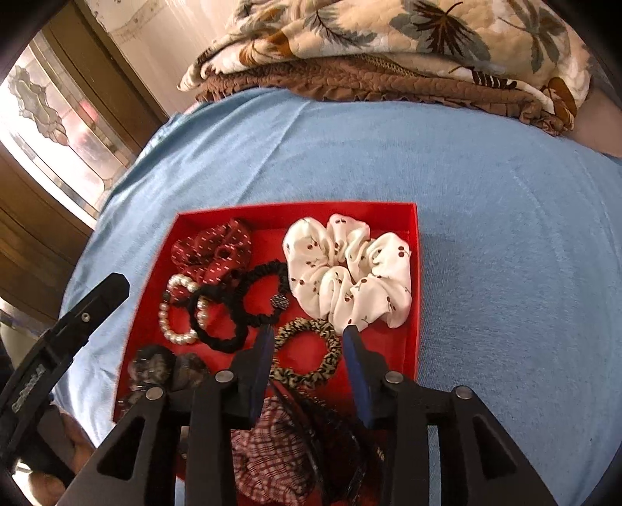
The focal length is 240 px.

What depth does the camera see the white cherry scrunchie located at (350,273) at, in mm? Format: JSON {"answer_mm": 153}
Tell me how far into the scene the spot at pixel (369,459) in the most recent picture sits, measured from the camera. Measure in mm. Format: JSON {"answer_mm": 93}
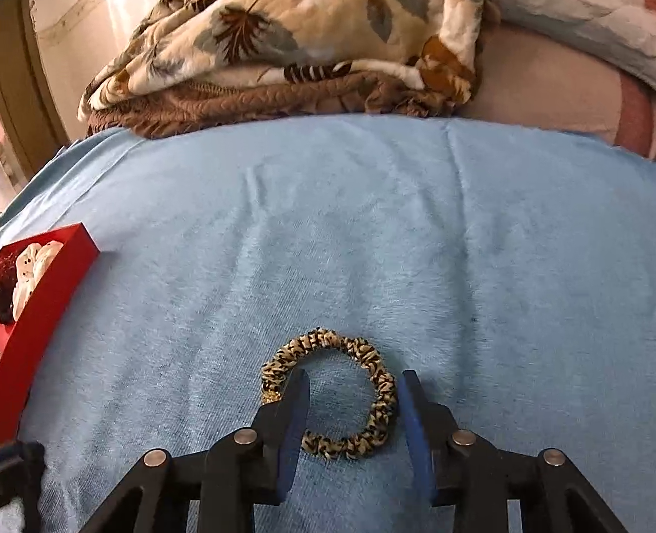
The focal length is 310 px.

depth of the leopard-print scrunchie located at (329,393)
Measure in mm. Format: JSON {"answer_mm": 123}
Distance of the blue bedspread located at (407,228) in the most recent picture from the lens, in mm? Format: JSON {"answer_mm": 188}
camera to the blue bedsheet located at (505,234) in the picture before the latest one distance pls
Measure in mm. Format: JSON {"answer_mm": 155}
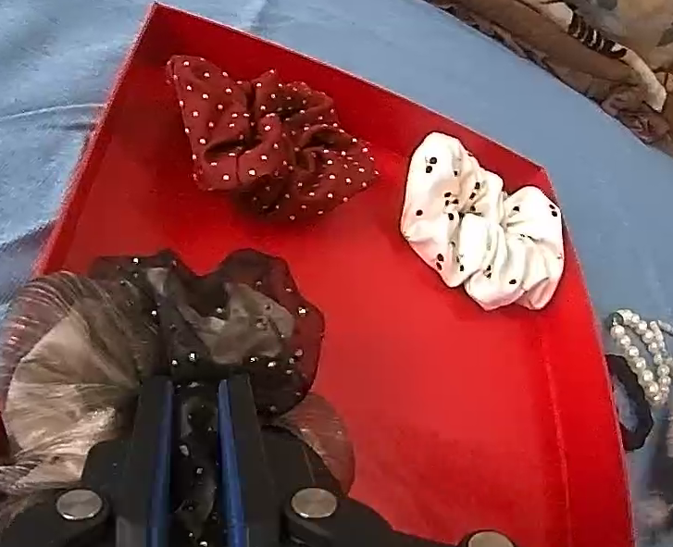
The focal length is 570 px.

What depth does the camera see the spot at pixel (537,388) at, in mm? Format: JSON {"answer_mm": 261}
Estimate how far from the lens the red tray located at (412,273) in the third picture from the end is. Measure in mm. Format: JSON {"answer_mm": 142}
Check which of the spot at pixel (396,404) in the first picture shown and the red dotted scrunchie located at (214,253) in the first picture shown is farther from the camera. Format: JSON {"answer": "red dotted scrunchie located at (214,253) in the first picture shown"}
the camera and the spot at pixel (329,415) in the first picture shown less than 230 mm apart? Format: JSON {"answer": true}
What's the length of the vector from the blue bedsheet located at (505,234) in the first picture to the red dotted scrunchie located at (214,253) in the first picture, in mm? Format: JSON {"answer_mm": 264}
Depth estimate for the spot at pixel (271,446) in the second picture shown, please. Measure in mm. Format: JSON {"answer_mm": 72}
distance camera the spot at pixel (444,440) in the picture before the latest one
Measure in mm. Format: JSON {"answer_mm": 71}
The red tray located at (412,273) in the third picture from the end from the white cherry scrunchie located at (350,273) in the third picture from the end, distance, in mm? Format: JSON {"answer_mm": 41}
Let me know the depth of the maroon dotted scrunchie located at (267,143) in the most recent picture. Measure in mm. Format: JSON {"answer_mm": 197}
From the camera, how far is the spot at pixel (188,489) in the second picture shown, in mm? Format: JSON {"answer_mm": 59}
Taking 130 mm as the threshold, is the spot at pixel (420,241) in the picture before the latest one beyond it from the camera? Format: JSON {"answer": true}
